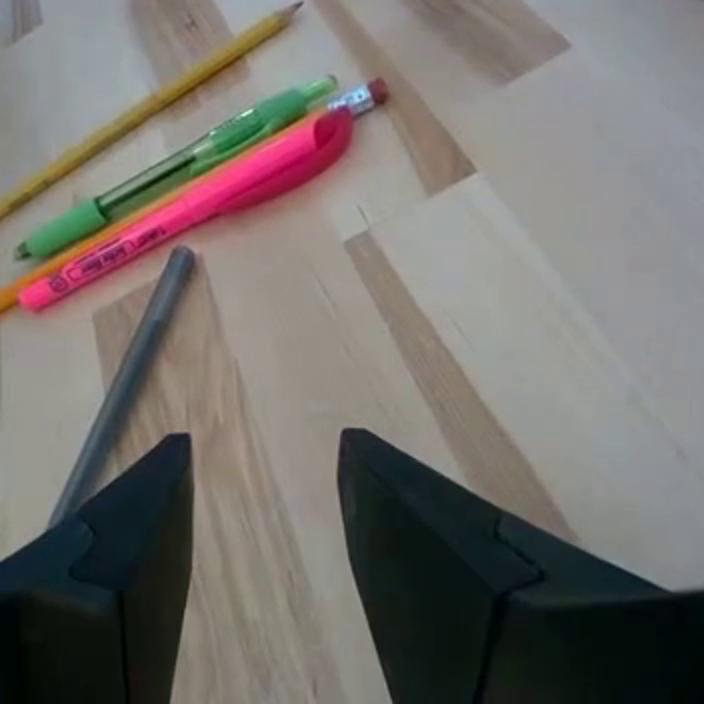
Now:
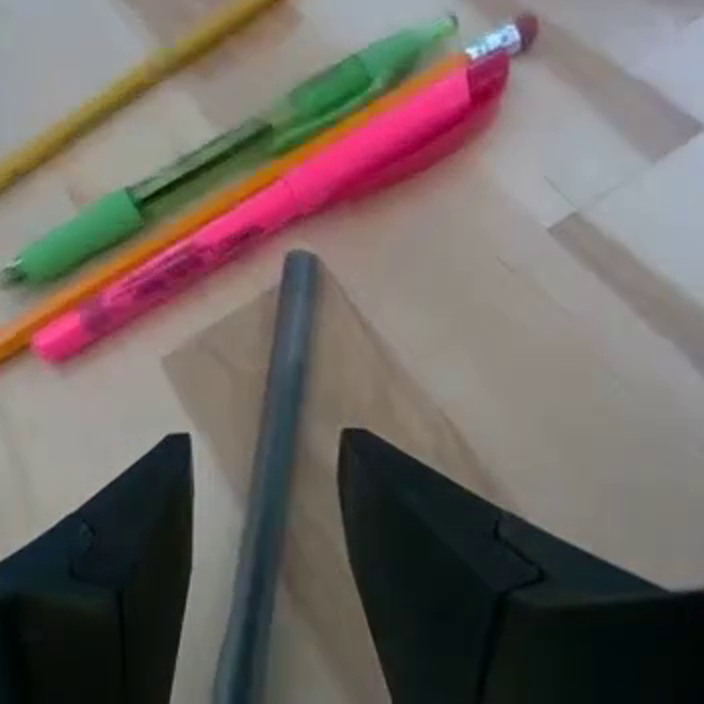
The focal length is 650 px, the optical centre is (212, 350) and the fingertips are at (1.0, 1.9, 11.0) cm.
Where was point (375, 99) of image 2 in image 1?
[262, 139]
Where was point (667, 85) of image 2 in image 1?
[462, 140]
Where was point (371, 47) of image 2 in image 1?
[266, 100]
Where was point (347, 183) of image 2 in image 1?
[221, 200]
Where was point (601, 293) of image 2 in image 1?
[359, 289]
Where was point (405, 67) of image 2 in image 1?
[292, 115]
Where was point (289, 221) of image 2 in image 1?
[189, 225]
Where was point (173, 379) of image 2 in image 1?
[96, 329]
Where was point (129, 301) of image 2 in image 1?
[78, 273]
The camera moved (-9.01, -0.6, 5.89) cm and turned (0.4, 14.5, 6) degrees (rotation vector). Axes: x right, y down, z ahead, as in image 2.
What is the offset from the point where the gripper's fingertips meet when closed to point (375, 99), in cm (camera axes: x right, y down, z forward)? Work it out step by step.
Same point in image 1: (262, 139)
Lens distortion: small
Without the rotation = (262, 139) rotated by (-0.4, -14.5, -6) degrees = (74, 145)
Disparity in x = 74 - 375 = -301 px
Pixels from centre = 74 - 212 = -138 px
Depth = (focal length × move right - pixels from centre × move ahead) / disparity = (650 × (-9.01) - (-138) × 5.89) / (-301) = (-5856.5 - (-812.82)) / (-301) = -5043.68 / (-301) = 16.8 cm
Right of the camera = (x - centre x) × depth / focal length = (375 - 212) × 16.8 / 650 = 4.2 cm
Down from the camera = (y - centre y) × depth / focal length = (99 - 350) × 16.8 / 650 = -6.5 cm
Offset = (right, down, depth) - fingertips = (4.2, -6.5, 16.8) - (1.0, 1.9, 11.0) = (3.2, -8.4, 5.8) cm
Between the fingers? no
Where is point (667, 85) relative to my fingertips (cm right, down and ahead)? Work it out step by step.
Same point in image 1: (462, 140)
Lens distortion: small
Without the rotation = (462, 140) rotated by (-0.4, -14.5, -6) degrees = (265, 142)
Disparity in x = 265 - 667 = -402 px
Pixels from centre = 265 - 212 = 53 px
Depth = (focal length × move right - pixels from centre × move ahead) / disparity = (650 × (-9.01) - 53 × 5.89) / (-402) = (-5856.5 - 312.17) / (-402) = -6168.67 / (-402) = 15.3 cm
Right of the camera ≈ 10.9 cm
Down from the camera ≈ -6.4 cm
Offset = (right, down, depth) - fingertips = (10.9, -6.4, 15.3) - (1.0, 1.9, 11.0) = (9.9, -8.3, 4.3) cm
Between the fingers? no
